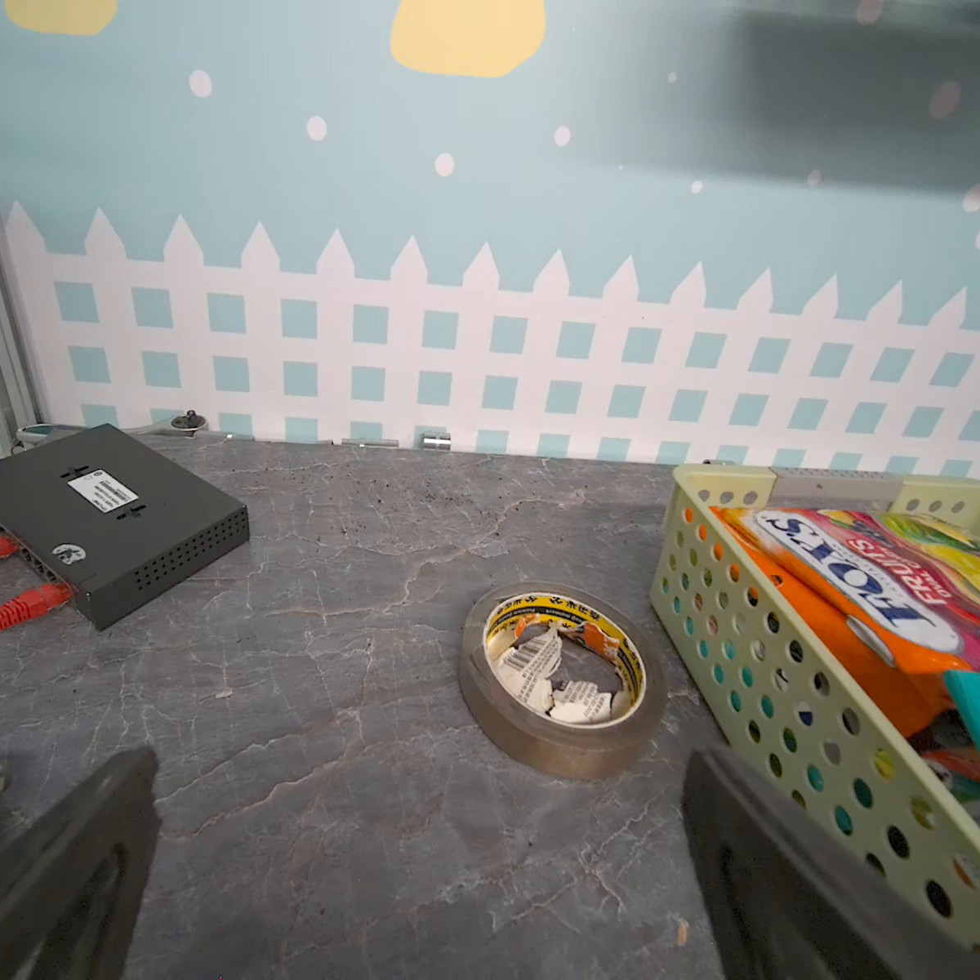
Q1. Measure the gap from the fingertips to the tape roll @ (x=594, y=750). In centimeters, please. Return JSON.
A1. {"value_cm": 16.6}

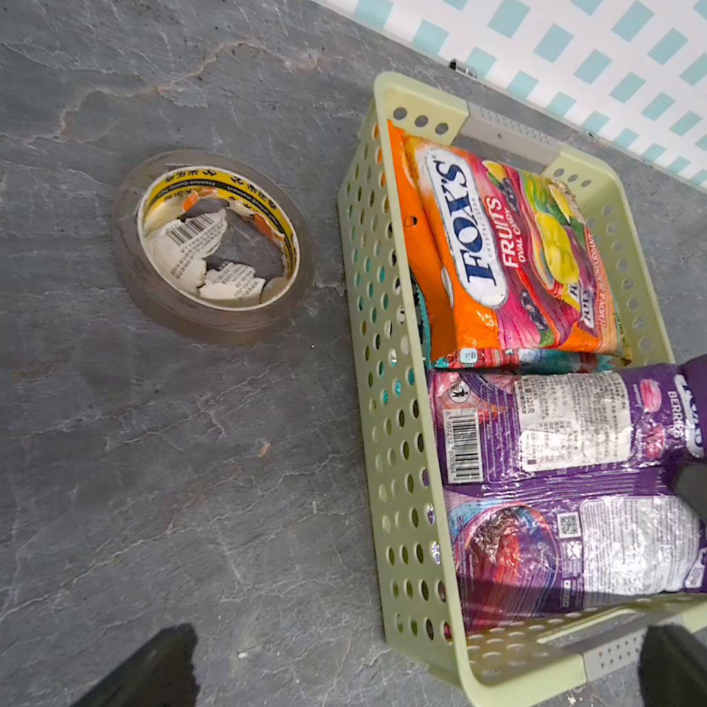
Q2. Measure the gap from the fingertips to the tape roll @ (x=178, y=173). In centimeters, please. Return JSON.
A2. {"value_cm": 25.3}

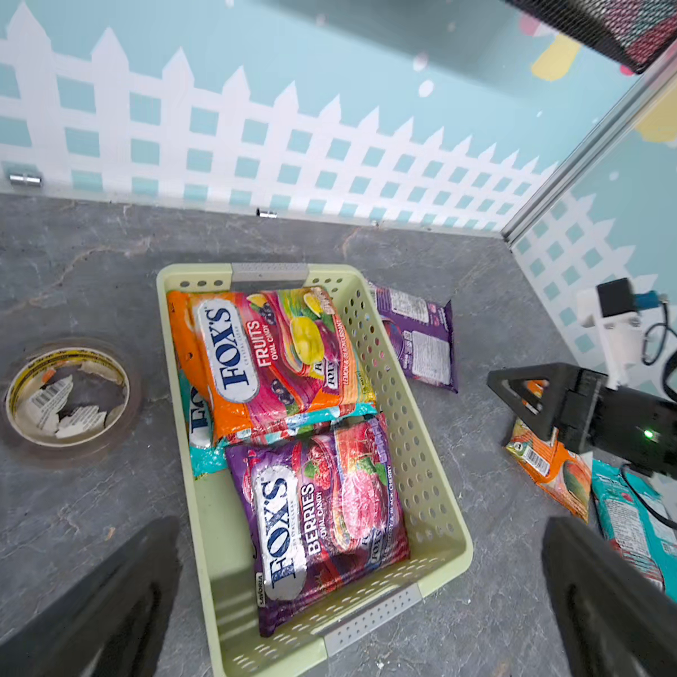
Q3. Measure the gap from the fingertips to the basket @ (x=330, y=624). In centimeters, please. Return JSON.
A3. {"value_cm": 21.5}

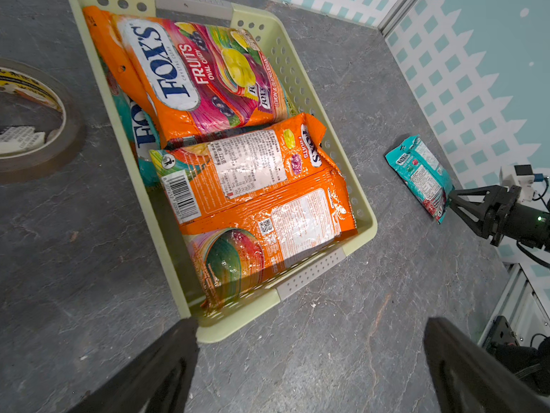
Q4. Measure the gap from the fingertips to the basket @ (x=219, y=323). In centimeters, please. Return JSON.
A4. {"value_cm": 9.5}

